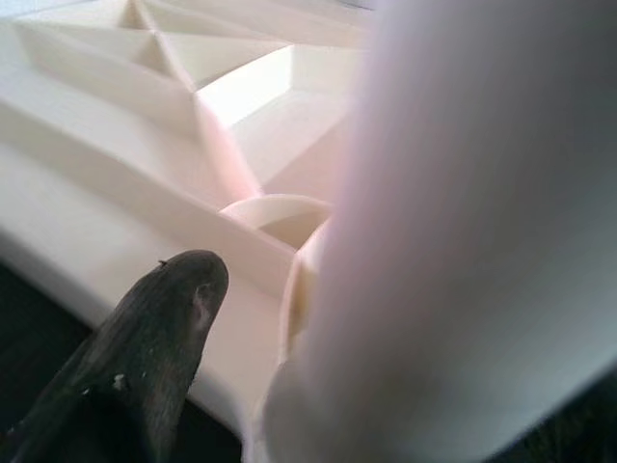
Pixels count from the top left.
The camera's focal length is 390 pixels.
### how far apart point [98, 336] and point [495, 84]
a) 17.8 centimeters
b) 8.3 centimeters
b) 8.3 centimeters

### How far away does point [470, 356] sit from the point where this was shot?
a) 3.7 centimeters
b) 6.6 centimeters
b) 6.6 centimeters

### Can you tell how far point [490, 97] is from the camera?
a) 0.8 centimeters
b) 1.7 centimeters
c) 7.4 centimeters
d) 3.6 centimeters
c) 7.4 centimeters

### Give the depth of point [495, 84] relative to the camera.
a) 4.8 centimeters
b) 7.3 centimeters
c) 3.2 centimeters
b) 7.3 centimeters

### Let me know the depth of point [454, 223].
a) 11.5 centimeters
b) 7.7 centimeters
b) 7.7 centimeters

